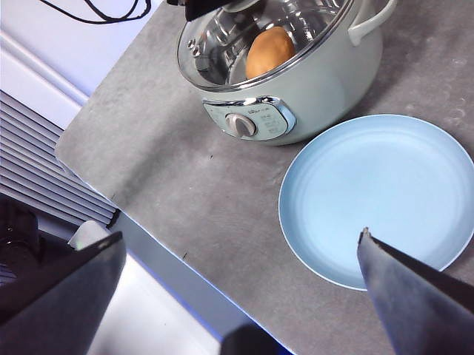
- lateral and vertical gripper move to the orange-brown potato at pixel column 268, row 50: 32 mm right / 68 mm up
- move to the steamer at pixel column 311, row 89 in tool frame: 75 mm right / 30 mm up / 258 mm forward
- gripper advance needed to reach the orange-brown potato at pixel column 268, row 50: 325 mm
